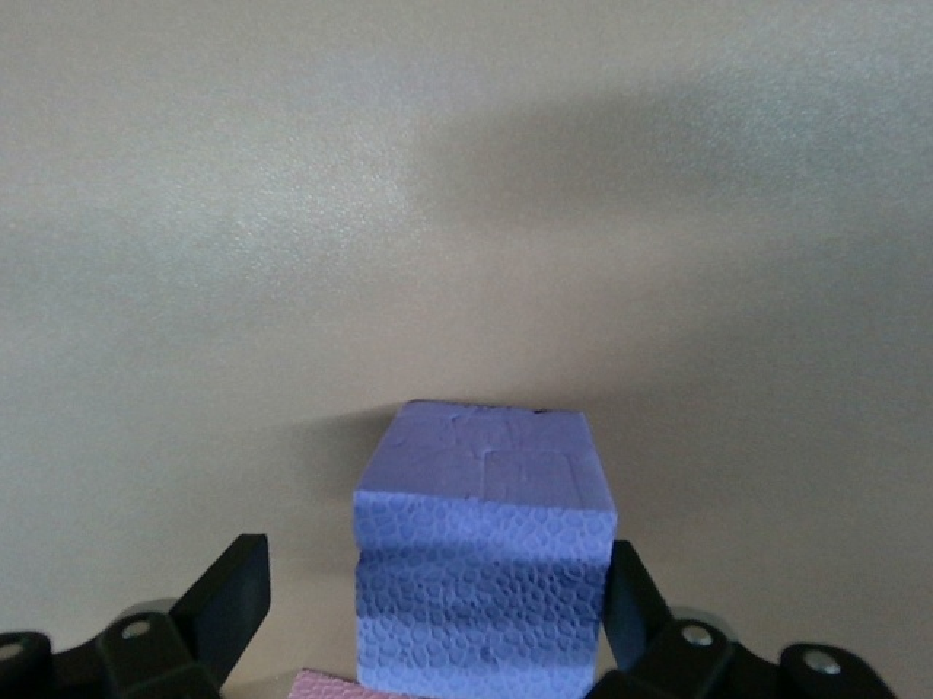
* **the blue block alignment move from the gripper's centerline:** Right: 13 mm, up: 30 mm.
